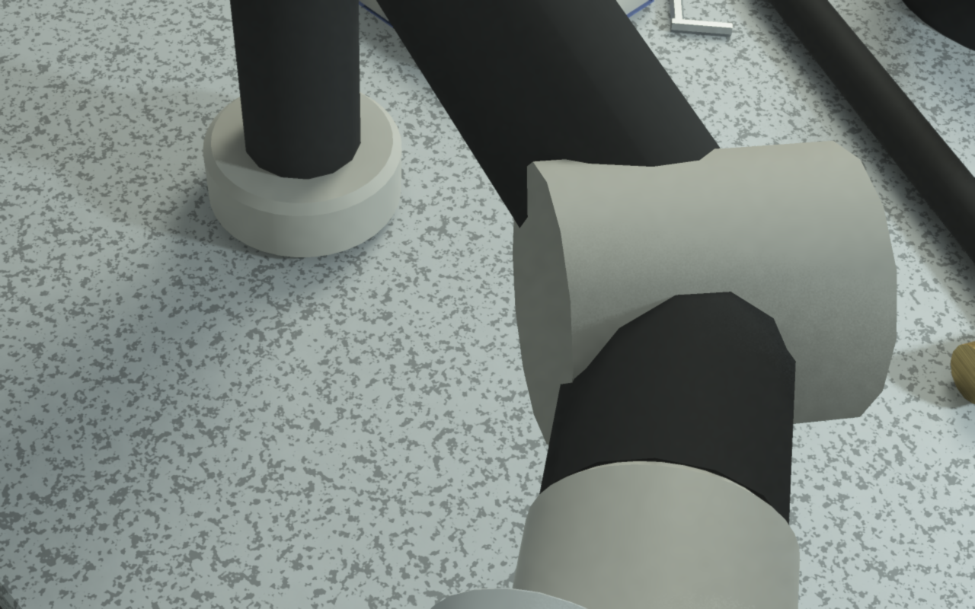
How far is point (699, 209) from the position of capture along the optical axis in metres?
0.294

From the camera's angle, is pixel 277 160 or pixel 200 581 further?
pixel 277 160

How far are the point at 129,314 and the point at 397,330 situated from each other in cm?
11.7

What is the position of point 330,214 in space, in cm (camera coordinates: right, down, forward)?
(-6.9, -4.0, 58.1)

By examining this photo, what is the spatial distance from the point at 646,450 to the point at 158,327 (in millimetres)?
359

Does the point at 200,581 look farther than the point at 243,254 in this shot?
No

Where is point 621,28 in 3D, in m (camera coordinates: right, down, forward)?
(0.033, -0.068, 0.327)

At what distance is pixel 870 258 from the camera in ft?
0.966

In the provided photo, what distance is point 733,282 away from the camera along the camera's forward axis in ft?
0.948

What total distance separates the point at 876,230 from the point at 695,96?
0.409 metres

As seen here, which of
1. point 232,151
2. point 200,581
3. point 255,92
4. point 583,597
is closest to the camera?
point 583,597

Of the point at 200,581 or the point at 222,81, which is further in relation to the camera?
the point at 222,81

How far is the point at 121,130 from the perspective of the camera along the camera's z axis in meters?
0.651

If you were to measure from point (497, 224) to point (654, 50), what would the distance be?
6.32 inches

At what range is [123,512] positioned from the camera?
0.513m

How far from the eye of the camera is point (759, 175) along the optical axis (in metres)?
0.302

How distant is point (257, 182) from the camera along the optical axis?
1.918 ft

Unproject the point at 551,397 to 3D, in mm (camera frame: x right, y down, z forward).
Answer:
(15, 22, 313)

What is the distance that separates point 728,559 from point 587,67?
128 millimetres

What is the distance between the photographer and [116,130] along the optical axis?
2.135 feet

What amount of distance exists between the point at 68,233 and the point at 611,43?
363 millimetres

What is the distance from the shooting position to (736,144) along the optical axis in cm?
67.2

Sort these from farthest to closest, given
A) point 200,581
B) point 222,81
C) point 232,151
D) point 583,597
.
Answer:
point 222,81 → point 232,151 → point 200,581 → point 583,597
